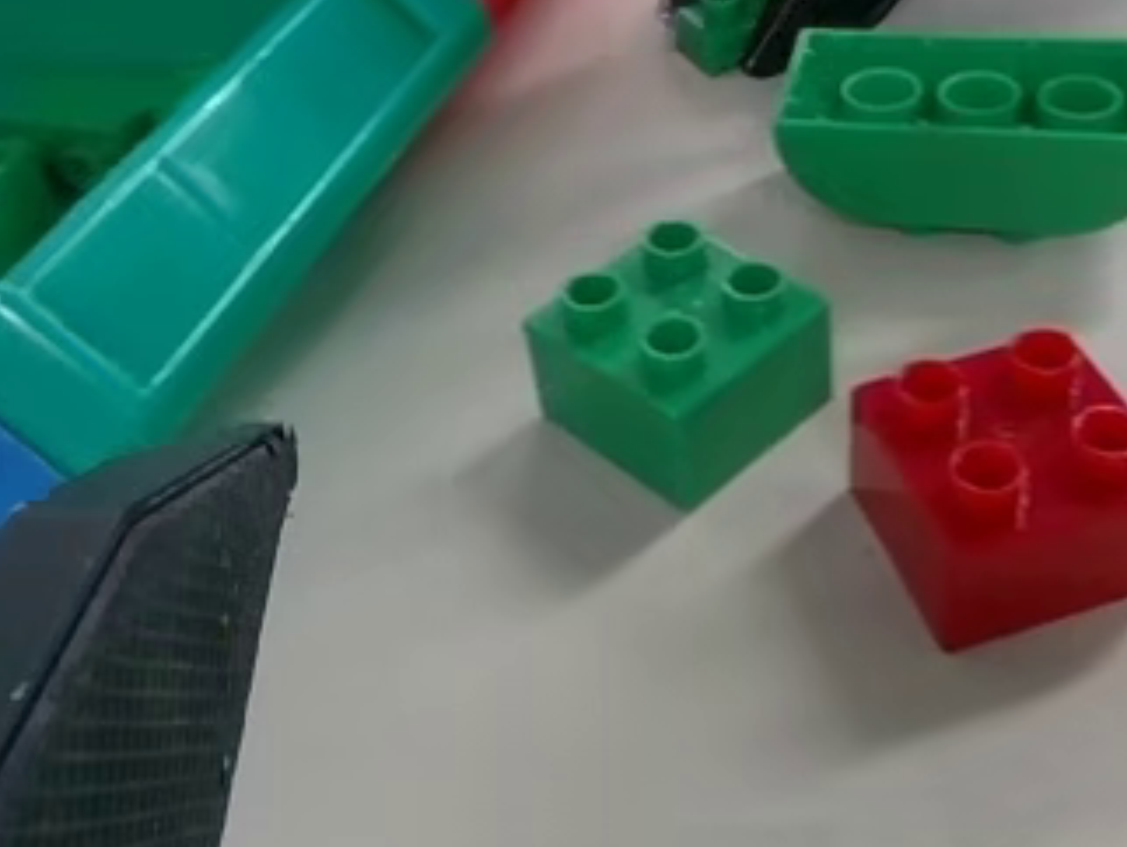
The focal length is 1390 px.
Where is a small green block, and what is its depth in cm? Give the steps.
Location: (677, 355)
Edges: (583, 436), (779, 272)
Size in the image = sqrt((779 - 583)**2 + (436 - 272)**2) = 256 px
True size ~ 3.8 cm
Depth = focal length * true size / size in the image = 1390 * 3.8 / 256 = 20.6 cm
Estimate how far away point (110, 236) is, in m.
0.184
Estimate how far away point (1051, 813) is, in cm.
15.8
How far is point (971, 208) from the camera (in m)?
0.230
